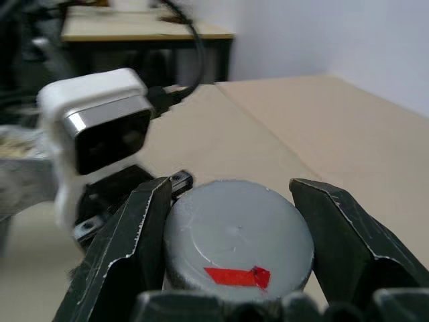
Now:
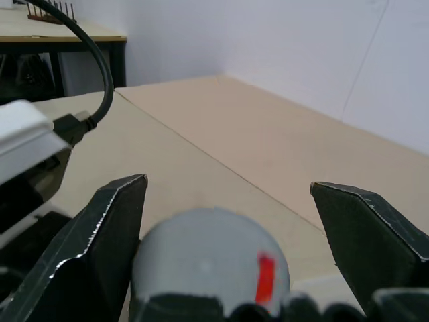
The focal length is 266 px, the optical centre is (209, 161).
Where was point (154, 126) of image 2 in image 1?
[244, 119]
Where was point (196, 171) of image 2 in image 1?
[275, 167]
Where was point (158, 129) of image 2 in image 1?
[247, 123]
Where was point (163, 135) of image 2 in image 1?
[251, 129]
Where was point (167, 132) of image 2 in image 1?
[255, 126]
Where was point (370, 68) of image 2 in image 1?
out of view
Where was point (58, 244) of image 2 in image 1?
on the gripper
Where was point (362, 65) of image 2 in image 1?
out of view
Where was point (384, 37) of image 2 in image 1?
out of view
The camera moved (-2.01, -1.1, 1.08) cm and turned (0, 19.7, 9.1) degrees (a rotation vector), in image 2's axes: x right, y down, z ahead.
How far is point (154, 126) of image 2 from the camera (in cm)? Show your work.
Match in image 1: (244, 119)
Lens distortion: small
With the camera's turn undone = (244, 119) rotated by (0, -19.7, -9.1) degrees = (145, 121)
Disparity in x = 145 − 154 = -9 px, too small to triangulate
Depth ≈ 50.7 cm
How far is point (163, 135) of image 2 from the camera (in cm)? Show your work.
Match in image 1: (251, 129)
Lens distortion: small
With the camera's turn undone = (251, 129) rotated by (0, -19.7, -9.1) degrees = (153, 130)
Disparity in x = 153 − 163 = -10 px
Pixels from centre = 153 − 209 = -56 px
Depth = (focal length × move right − pixels from centre × move ahead) / disparity = (266 × (-2.01) − (-56) × 1.08) / (-10) = (-534.66 − (-60.48)) / (-10) = -474.18 / (-10) = 47.4 cm
